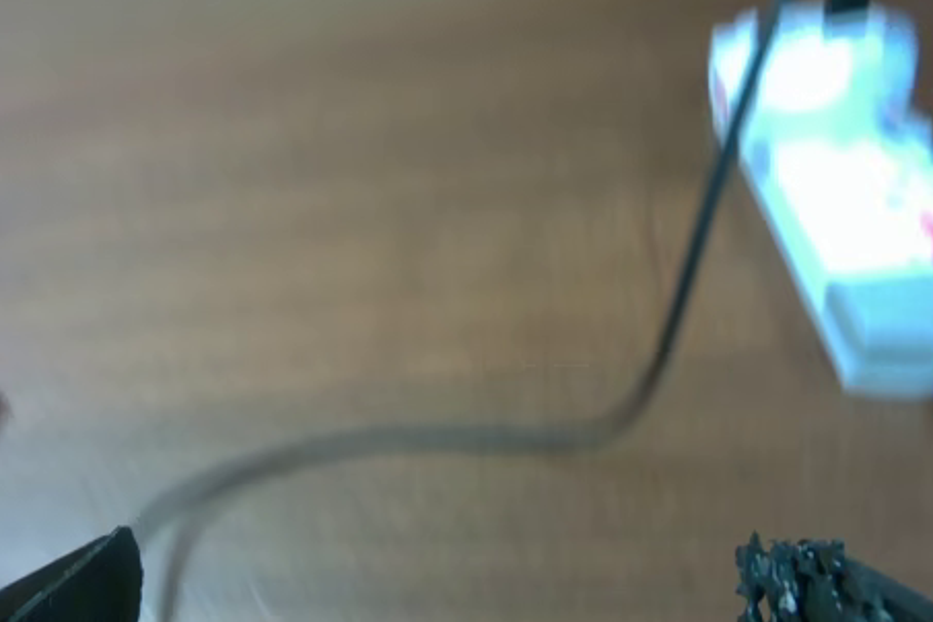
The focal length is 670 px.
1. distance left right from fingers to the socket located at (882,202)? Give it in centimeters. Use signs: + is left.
-14.9
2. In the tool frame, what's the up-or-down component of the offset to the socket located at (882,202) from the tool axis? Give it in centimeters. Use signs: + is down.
-1.3
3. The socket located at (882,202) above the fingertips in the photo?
yes
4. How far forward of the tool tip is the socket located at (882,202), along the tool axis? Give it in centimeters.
16.3
